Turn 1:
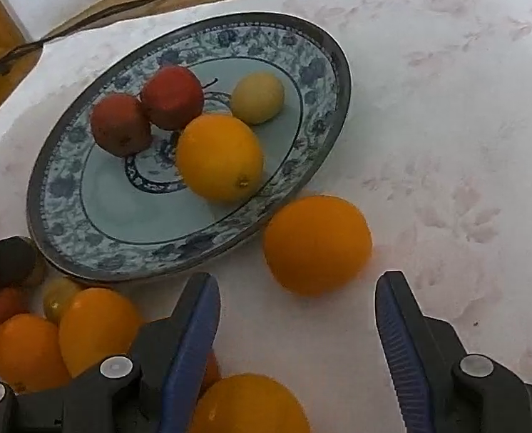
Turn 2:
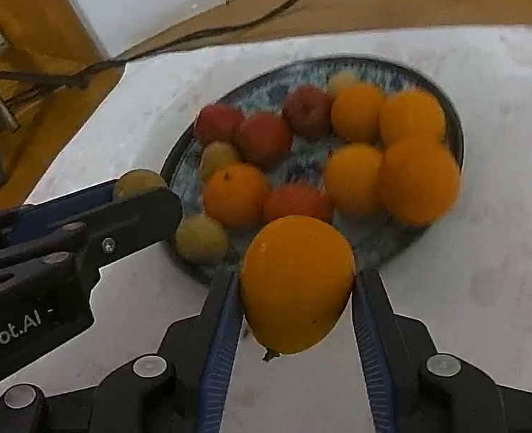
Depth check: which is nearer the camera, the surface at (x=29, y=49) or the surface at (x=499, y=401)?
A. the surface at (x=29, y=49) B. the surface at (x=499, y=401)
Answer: B.
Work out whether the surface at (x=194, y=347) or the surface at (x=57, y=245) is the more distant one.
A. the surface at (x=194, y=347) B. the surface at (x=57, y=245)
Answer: B.
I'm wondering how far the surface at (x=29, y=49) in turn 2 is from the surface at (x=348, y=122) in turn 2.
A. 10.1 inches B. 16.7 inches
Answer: B.
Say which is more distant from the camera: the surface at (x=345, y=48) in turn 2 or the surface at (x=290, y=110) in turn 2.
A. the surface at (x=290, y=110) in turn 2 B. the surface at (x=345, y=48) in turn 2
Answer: B.
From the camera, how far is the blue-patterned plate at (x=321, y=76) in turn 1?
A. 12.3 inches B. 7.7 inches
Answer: B.
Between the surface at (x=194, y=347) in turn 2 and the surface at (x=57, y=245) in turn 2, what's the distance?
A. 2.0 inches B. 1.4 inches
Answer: A.
